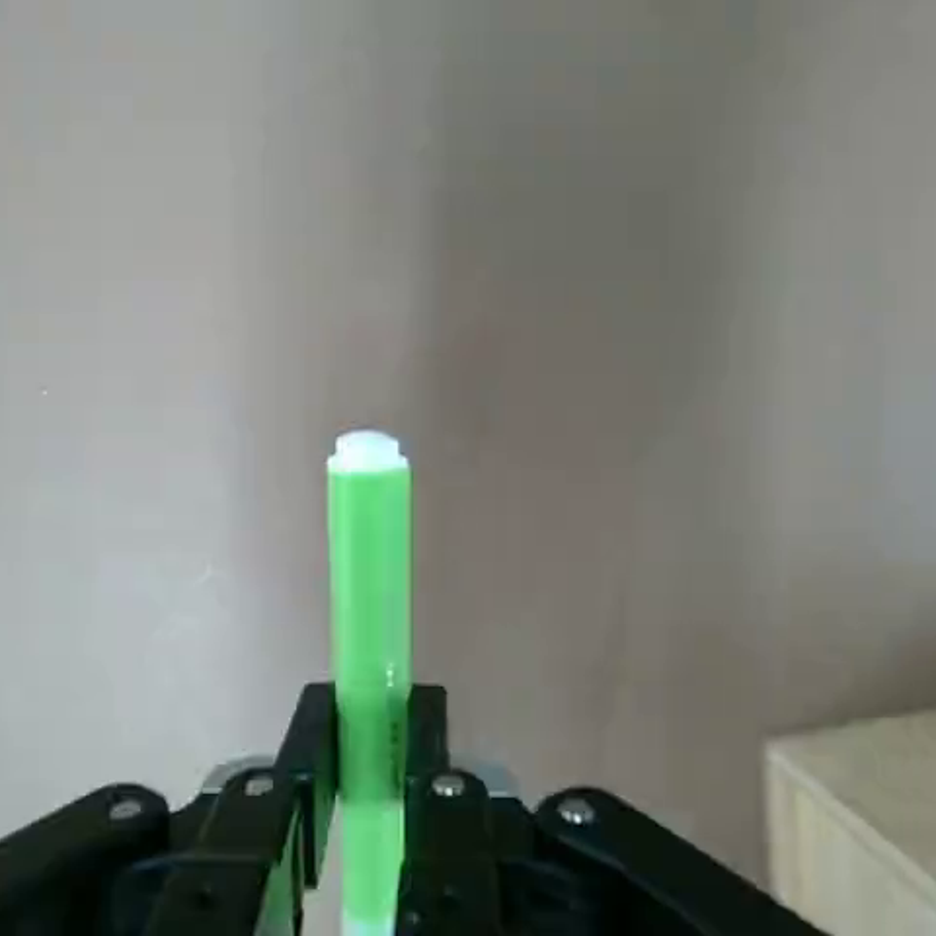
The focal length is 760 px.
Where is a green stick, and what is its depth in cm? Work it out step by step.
Pixel: (369, 584)
Endpoints: (334, 683), (410, 683)
Size in pixels = 410 - 334 = 76 px
Actual size ~ 1.5 cm
Depth = focal length * actual size / size in pixels = 760 * 1.5 / 76 = 15.0 cm
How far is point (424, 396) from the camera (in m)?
0.340
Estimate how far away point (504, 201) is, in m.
0.333
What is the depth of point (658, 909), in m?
0.085
